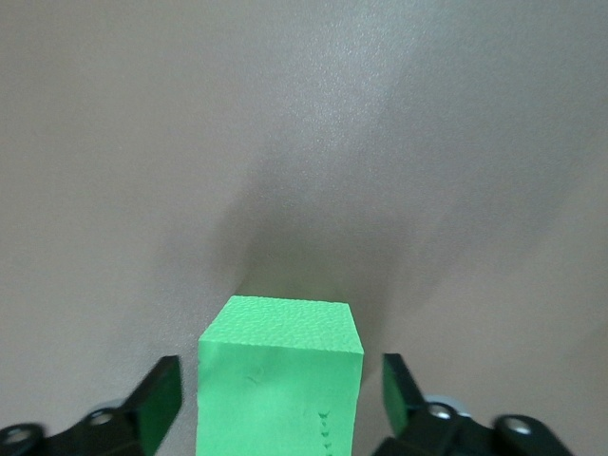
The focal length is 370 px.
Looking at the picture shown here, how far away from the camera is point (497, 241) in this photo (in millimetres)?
183

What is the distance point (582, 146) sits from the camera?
0.579ft

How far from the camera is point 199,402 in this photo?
134mm

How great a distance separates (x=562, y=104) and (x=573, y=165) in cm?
3.0

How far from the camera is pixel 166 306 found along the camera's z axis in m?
0.19

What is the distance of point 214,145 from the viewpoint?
0.18 metres

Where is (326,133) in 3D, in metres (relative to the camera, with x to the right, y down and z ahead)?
(0.010, -0.047, 0.178)

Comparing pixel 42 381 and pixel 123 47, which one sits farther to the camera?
pixel 42 381

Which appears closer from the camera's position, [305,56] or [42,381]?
[305,56]

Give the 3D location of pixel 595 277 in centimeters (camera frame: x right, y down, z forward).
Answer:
(14.6, 2.4, 18.4)

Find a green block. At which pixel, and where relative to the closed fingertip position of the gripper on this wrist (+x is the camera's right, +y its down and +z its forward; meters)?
(280, 380), offset (0.001, -0.005, -0.031)

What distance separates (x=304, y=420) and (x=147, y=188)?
129 millimetres

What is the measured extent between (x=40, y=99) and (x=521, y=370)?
28.0cm

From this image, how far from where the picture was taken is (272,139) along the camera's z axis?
7.05 inches

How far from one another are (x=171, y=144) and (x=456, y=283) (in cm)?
15.8

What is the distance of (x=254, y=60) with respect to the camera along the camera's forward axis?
0.17 metres

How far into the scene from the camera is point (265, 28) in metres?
0.17
